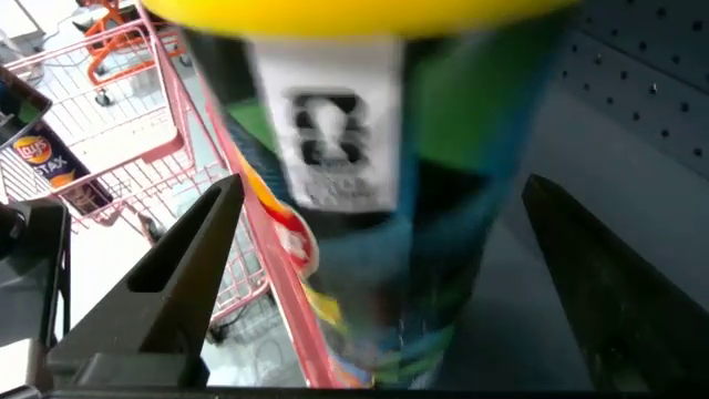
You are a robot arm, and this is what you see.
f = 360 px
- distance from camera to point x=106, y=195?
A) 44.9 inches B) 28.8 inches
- B
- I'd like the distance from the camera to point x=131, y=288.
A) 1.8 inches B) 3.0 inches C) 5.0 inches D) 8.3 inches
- B
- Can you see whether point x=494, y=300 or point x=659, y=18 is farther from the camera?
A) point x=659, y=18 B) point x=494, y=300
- A
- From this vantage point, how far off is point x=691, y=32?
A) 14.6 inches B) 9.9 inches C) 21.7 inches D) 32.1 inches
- B
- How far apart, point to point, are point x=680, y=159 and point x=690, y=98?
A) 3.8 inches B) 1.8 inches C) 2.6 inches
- B
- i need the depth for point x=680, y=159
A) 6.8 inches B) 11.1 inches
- B
